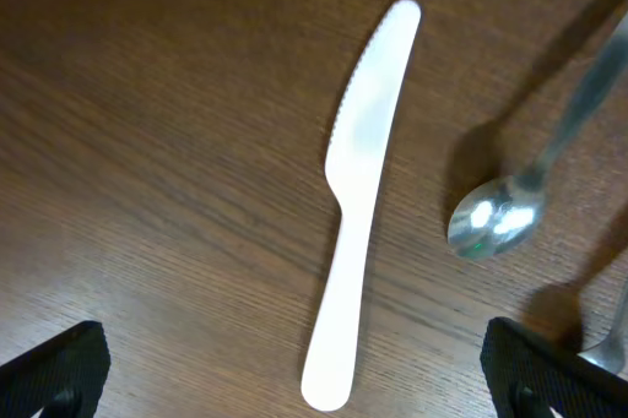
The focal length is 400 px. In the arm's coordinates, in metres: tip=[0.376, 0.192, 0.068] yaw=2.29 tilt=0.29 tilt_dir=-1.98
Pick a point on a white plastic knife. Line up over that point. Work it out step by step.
White plastic knife: at (352, 212)
Spot straight below the gripper: (318, 245)
Error right in the image ≈ 0.014 m
Error up in the image ≈ 0.014 m
Image right, in the arm's axes = (cos(yaw), sin(yaw)) = (cos(2.29), sin(2.29)) = (-0.659, 0.752)
Image up, in the arm's axes = (-sin(yaw), cos(yaw)) = (-0.752, -0.659)
Move = error right × image right + error up × image up = 0.014 × (-0.659, 0.752) + 0.014 × (-0.752, -0.659) = (-0.020, 0.001) m
New position = tip + move = (0.376, 0.192) + (-0.020, 0.001) = (0.356, 0.193) m
Distance to move = √((-0.020)² + 0.001²) = 0.02002 m
Lined up already (within 0.02 m)? 0.02002 ≥ 0.02, so no
